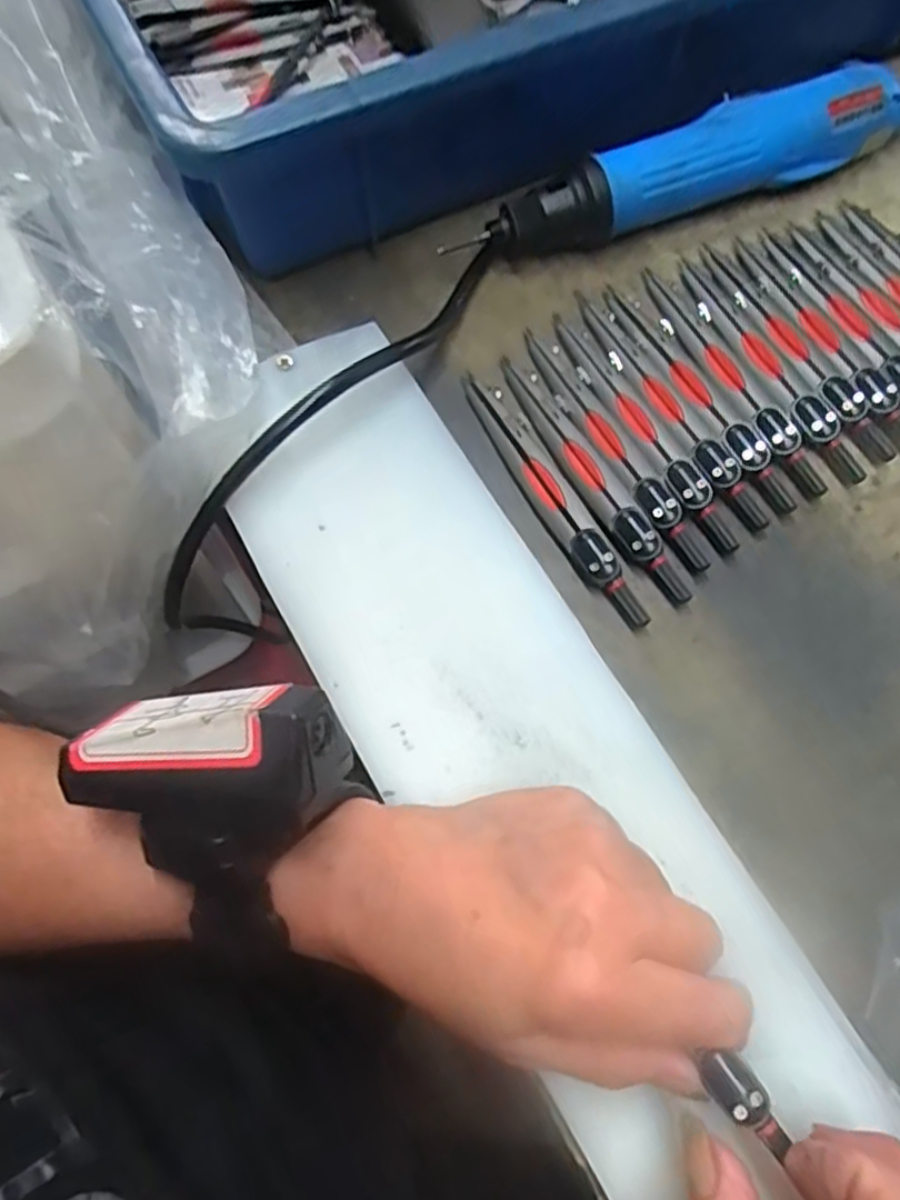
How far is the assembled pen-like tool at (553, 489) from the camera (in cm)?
30.6
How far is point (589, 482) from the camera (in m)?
0.303
